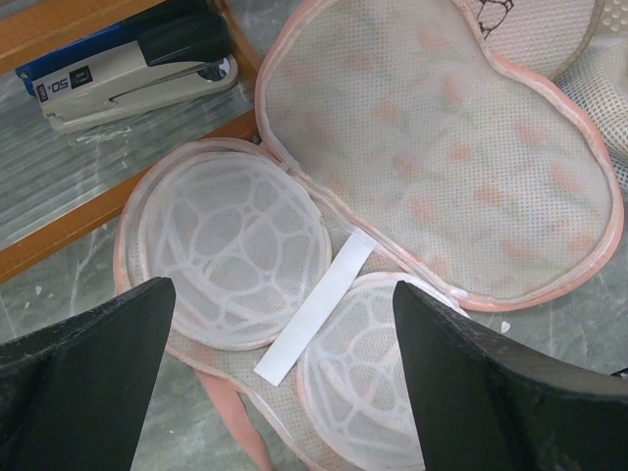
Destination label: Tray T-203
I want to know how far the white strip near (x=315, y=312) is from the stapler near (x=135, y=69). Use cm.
22.3 centimetres

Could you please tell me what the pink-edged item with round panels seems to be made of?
Mesh fabric

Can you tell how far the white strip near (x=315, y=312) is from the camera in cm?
33.3 centimetres

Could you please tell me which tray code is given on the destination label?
T-203

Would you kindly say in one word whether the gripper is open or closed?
Open

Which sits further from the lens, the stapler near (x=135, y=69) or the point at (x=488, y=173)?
the point at (x=488, y=173)

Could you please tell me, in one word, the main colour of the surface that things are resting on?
Grey

